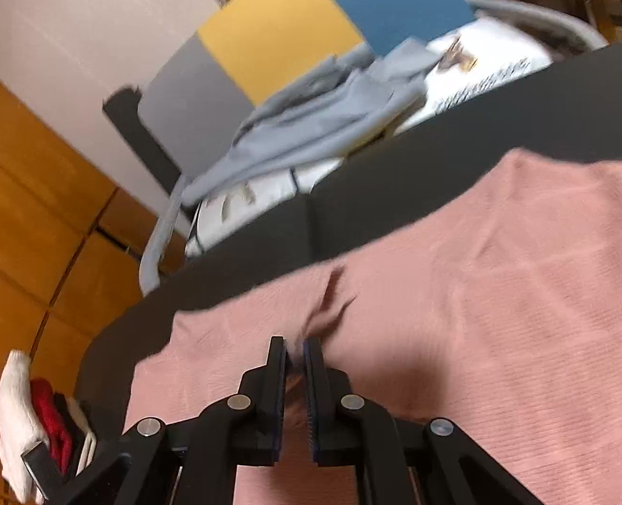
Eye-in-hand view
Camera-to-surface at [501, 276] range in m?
0.153 m
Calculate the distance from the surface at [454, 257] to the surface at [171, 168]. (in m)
1.076 m
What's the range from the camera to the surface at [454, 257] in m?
0.179 m
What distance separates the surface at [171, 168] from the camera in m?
0.994 m
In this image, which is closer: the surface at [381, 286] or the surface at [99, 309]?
the surface at [381, 286]
